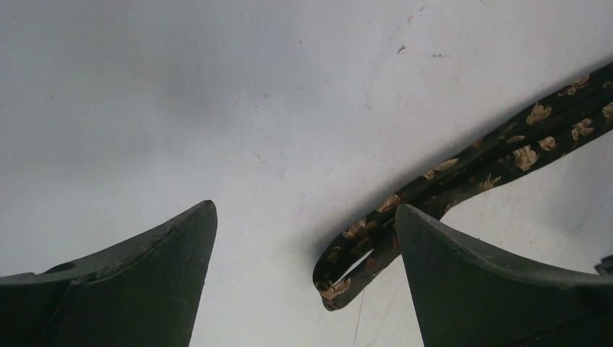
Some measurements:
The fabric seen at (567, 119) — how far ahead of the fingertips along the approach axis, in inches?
5.3 in
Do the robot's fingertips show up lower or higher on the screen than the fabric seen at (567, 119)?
lower
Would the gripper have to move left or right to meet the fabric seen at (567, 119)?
right
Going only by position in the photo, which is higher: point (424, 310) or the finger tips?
the finger tips
